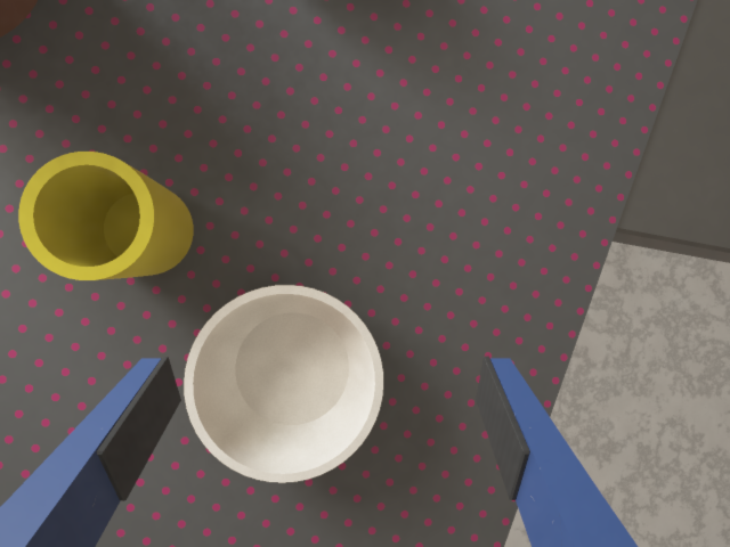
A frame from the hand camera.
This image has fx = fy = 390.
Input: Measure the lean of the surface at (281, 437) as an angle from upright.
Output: 37°.
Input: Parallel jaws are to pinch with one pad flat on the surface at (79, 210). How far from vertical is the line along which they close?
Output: 87°.
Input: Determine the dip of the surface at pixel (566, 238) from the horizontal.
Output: 0°.
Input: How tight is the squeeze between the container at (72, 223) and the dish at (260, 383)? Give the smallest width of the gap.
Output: 1.3 inches.
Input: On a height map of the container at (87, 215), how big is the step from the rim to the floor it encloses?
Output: 1.6 inches.
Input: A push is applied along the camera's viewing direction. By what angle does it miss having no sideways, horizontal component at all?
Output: 4°.
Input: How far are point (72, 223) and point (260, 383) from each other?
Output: 4.2 inches.
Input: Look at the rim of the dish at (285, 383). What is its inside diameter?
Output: 3.0 inches.
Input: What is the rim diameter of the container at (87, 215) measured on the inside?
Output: 1.5 inches.
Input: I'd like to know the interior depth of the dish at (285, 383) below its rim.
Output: 1.0 inches.
